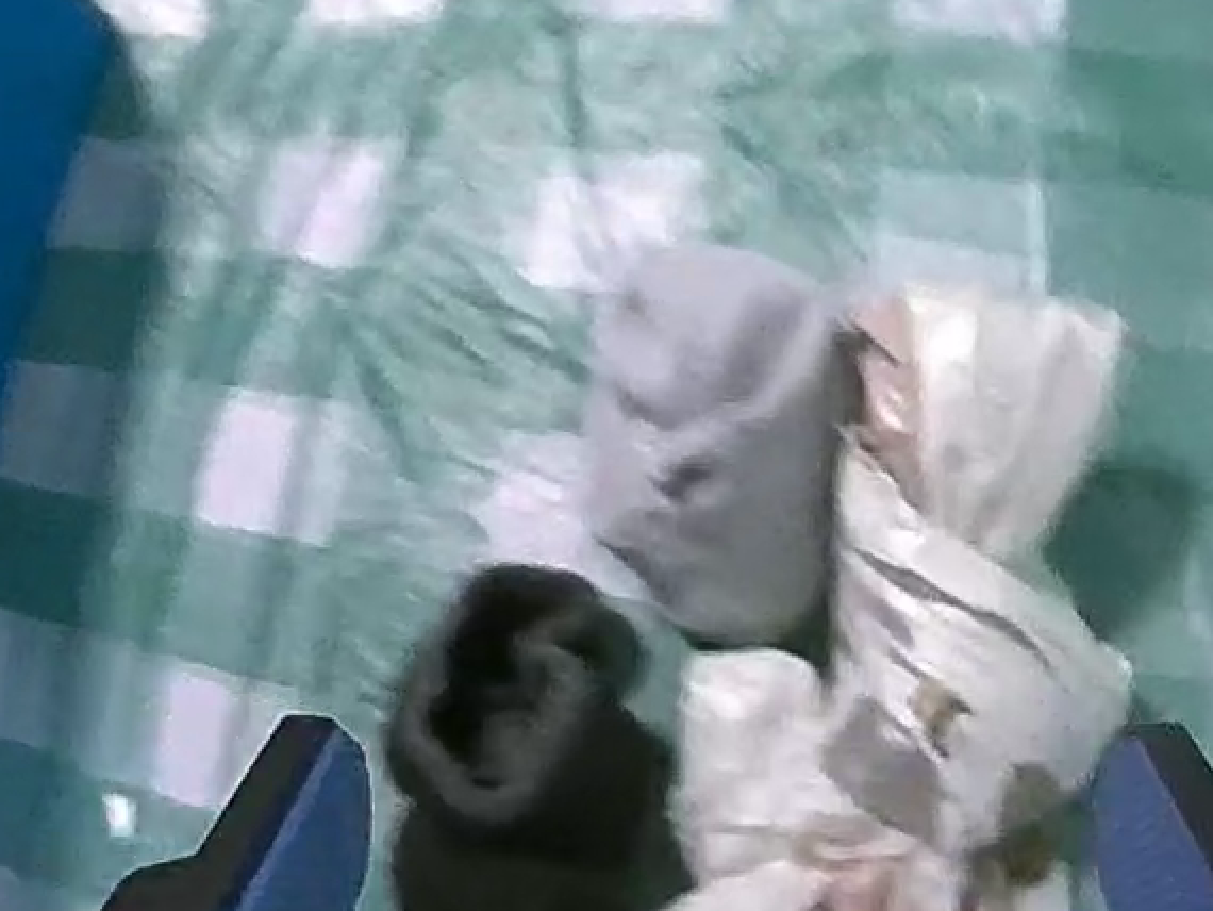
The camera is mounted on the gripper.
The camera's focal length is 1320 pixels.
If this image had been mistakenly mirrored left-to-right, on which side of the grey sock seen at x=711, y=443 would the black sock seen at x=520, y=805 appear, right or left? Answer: right
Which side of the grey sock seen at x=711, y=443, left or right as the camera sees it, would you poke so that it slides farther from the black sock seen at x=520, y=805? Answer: left
